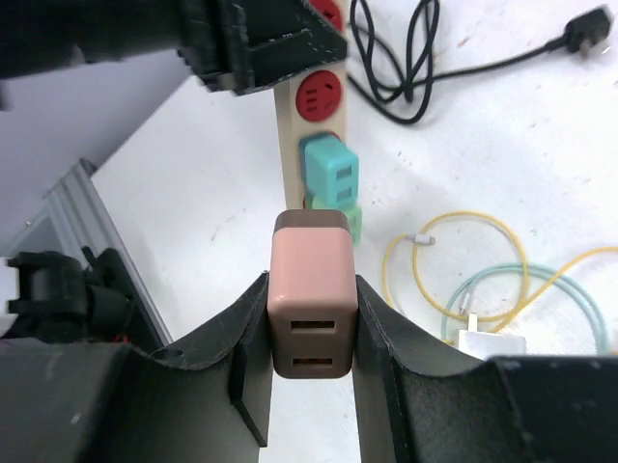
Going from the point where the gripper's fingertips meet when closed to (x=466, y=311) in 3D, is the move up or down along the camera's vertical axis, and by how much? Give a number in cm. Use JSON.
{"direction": "down", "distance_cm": 5.1}

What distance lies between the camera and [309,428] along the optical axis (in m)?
0.374

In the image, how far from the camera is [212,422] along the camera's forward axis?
2.53 inches

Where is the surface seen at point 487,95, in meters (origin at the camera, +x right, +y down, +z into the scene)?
(0.184, -0.153, 0.407)

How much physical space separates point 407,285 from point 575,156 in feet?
0.660

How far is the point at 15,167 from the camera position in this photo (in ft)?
1.880

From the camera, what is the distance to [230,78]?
0.668ft

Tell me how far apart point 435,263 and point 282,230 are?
11.10 inches

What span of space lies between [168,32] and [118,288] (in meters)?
0.407

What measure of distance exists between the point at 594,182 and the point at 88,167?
70.3 centimetres

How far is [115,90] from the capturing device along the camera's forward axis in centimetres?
58.1

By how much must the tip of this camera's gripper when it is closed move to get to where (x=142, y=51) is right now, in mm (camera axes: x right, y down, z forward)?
(-88, -114, 44)

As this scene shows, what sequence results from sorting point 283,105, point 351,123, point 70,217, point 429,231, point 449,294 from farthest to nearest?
point 70,217 > point 351,123 > point 429,231 > point 449,294 > point 283,105

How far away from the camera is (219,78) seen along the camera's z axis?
7.90 inches

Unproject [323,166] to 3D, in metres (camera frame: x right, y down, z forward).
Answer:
(0.005, -0.047, 0.252)

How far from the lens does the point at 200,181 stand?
1.716ft

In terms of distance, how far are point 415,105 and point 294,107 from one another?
0.230 meters

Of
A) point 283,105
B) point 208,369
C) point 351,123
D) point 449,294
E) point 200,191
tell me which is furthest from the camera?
point 200,191

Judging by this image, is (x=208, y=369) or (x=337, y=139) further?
(x=337, y=139)

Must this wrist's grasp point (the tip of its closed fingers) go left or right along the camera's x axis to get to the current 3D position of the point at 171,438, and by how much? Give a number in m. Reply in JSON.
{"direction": "left", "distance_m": 0.019}

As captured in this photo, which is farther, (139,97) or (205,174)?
(139,97)

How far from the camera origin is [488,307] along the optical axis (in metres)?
0.347

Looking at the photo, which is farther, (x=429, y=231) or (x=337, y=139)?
(x=429, y=231)

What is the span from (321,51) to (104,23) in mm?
120

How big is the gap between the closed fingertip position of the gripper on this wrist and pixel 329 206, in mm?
127

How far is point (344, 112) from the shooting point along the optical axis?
0.280m

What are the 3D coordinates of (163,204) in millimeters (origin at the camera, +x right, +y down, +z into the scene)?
(-217, -48, 537)
